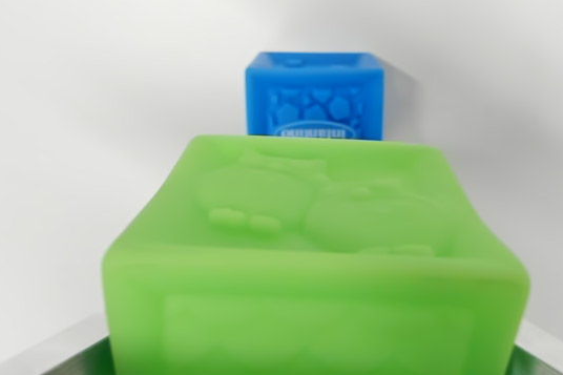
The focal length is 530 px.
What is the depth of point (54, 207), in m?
0.275
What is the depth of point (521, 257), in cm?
28.0
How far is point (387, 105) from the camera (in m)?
0.258
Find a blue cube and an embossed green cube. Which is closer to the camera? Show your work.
Blue cube: pixel (322, 95), depth ≈ 20.7 cm
Embossed green cube: pixel (367, 301), depth ≈ 7.2 cm
Comparison: 7.2 < 20.7
Closer: embossed green cube
